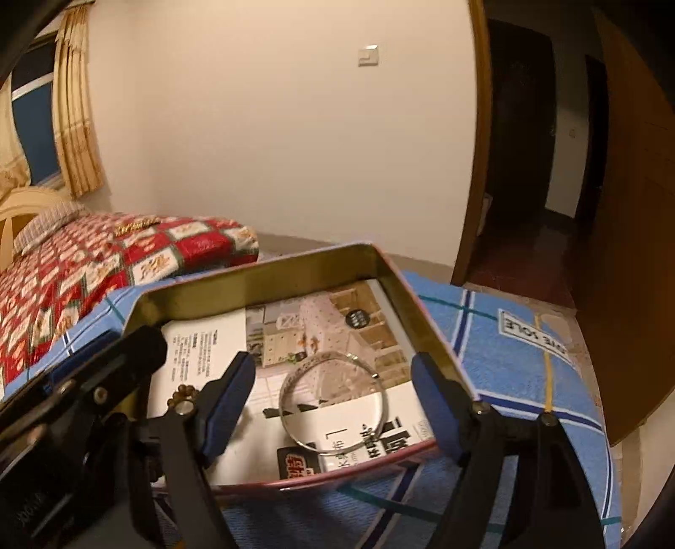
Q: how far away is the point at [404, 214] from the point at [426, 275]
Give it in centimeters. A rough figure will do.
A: I get 34 centimeters.
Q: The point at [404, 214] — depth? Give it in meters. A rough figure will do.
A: Approximately 1.13 meters.
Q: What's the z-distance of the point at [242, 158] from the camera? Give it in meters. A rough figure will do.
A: Its depth is about 1.26 meters.
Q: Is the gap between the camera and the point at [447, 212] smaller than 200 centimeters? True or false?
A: true
